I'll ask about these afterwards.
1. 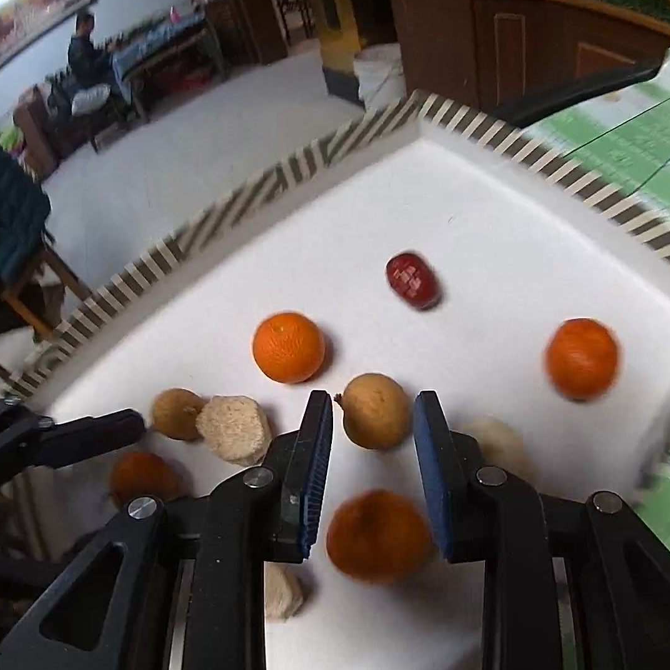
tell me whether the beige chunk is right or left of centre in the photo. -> left
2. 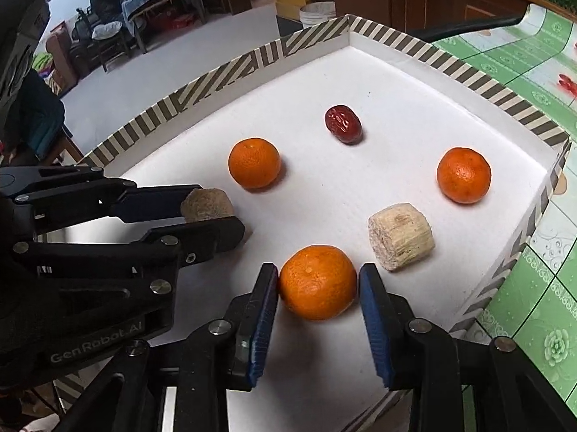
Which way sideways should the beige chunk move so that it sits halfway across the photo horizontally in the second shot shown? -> left
